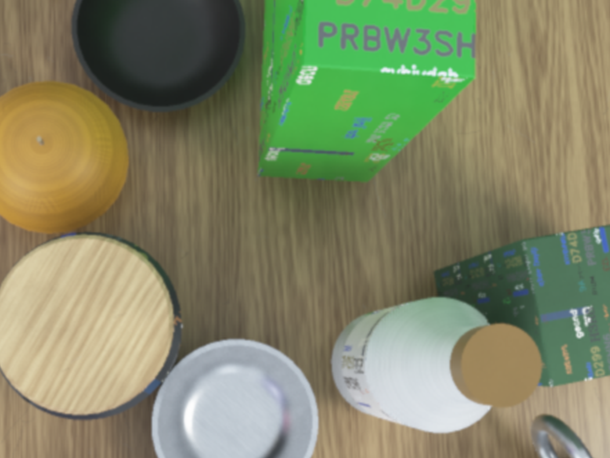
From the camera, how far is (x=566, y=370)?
0.45 meters

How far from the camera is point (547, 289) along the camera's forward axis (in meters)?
0.45

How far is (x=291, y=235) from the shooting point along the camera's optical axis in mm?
608

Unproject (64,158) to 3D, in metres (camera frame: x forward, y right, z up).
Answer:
(0.527, -0.120, 0.035)

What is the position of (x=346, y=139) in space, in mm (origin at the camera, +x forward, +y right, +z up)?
(501, 20, 43)

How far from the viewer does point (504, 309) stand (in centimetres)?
49.3

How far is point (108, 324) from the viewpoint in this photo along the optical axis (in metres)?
0.47

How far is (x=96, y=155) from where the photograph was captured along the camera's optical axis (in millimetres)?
534

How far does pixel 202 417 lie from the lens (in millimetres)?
586

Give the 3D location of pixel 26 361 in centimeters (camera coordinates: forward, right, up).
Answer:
(46.4, -12.2, -5.8)

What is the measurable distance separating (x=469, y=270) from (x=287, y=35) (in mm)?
165

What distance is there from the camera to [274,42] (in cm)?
52.7

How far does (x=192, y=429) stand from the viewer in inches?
23.02

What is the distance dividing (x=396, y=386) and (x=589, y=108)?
10.68 inches
